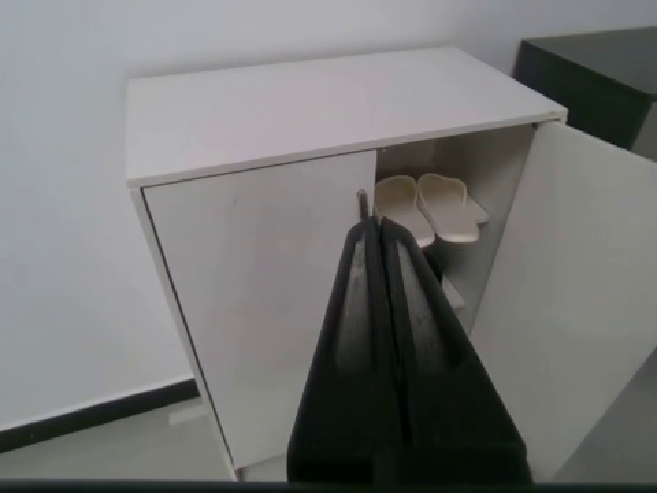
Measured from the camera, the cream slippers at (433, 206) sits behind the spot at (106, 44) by twelve centimetres.
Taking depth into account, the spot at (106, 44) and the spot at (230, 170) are twenty-nine centimetres apart.
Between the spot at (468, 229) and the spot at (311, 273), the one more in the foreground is the spot at (311, 273).
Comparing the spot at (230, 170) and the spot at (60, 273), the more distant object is the spot at (60, 273).
